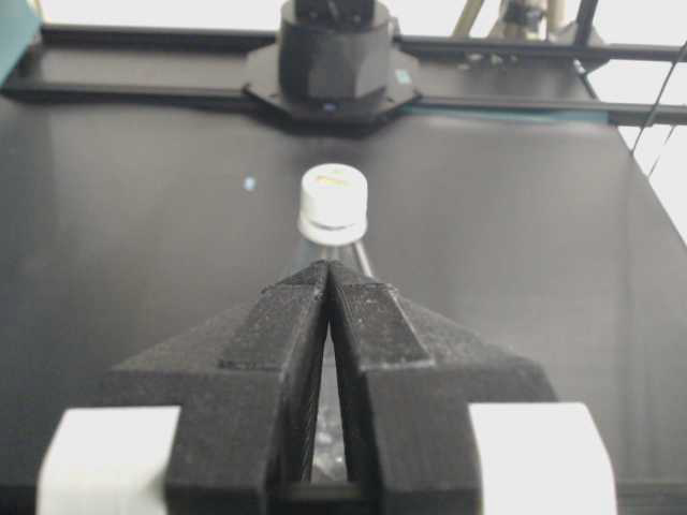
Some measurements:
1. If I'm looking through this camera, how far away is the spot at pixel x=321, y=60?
The camera sees the spot at pixel x=321, y=60 at a depth of 68.7 cm.
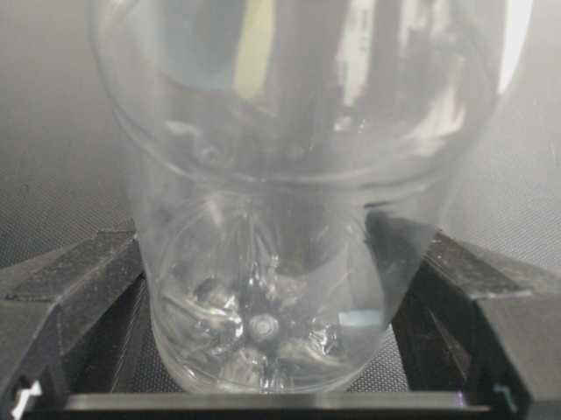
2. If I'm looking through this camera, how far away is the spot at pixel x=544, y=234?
The camera sees the spot at pixel x=544, y=234 at a depth of 18.7 cm.
